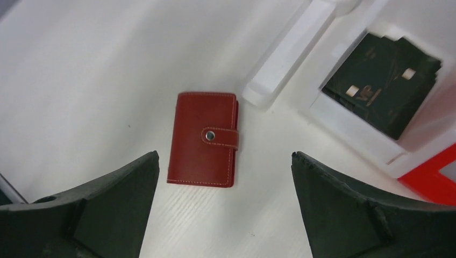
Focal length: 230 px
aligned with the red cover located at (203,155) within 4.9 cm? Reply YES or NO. NO.
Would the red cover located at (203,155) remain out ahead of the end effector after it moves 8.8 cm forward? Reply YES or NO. NO.
